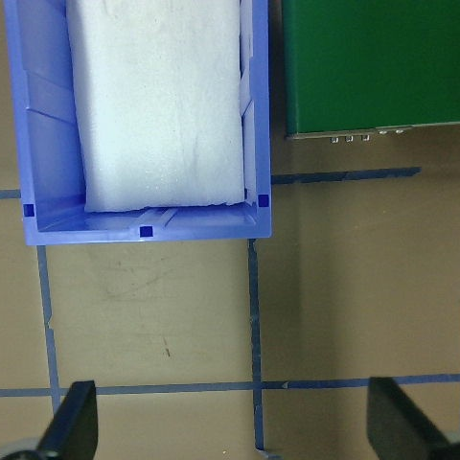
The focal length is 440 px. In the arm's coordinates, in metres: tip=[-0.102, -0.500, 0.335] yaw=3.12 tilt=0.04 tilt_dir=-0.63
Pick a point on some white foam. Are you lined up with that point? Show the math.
White foam: at (156, 71)
Going straight down, the gripper lands at: (217, 255)
Gap right in the picture ~ -0.058 m
Gap up in the picture ~ 0.192 m
Picture right, in the arm's axes = (cos(yaw), sin(yaw)) = (cos(3.12), sin(3.12)) = (-1.000, 0.022)
Picture up, in the arm's axes = (-sin(yaw), cos(yaw)) = (-0.022, -1.000)
Move = gap right * picture right + gap up * picture up = -0.058 * (-1.000, 0.022) + 0.192 * (-0.022, -1.000) = (0.054, -0.193) m
New position = tip + move = (-0.102, -0.500) + (0.054, -0.193) = (-0.048, -0.693) m
Distance to move = sqrt(0.054**2 + (-0.193)**2) = 0.200 m
Lined up (within 0.02 m)? 0.200 >= 0.02, so no
